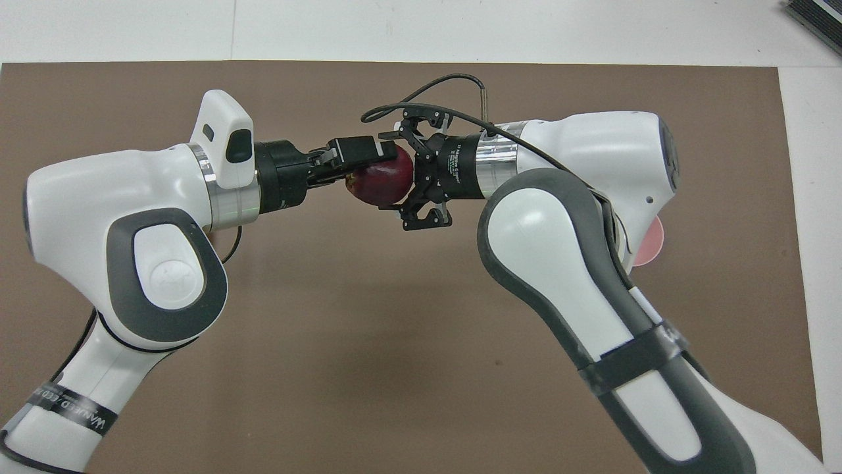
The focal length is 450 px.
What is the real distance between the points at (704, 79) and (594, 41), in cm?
23.7
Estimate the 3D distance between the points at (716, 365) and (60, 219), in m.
1.007
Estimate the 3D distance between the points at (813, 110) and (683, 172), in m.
0.312
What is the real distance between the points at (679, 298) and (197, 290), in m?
0.844
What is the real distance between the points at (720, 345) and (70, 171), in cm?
101.8
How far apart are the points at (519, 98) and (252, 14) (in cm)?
58.3
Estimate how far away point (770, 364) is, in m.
0.854
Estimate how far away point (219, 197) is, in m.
0.417
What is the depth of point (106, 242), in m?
0.357
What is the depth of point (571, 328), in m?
0.322
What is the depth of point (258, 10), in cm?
94.8
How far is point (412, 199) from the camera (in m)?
0.562
